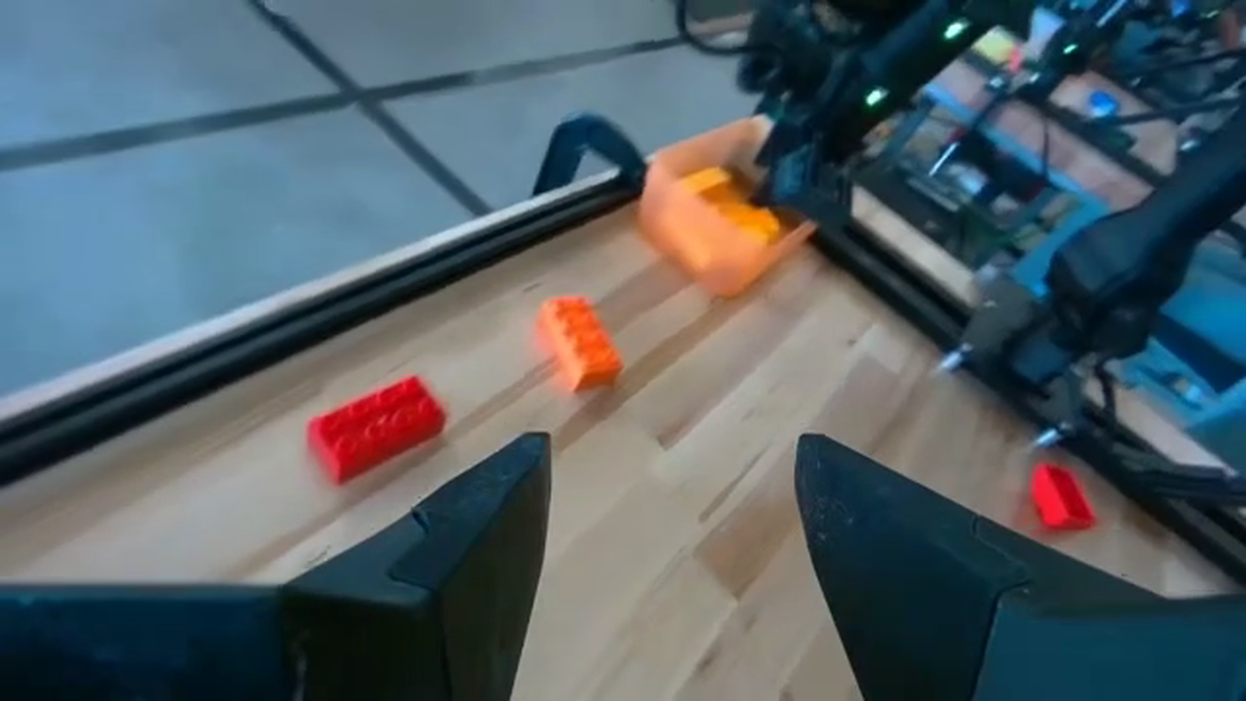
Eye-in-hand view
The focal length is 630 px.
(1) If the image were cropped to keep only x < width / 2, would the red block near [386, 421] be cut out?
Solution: no
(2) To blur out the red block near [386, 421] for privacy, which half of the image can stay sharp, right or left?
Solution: right
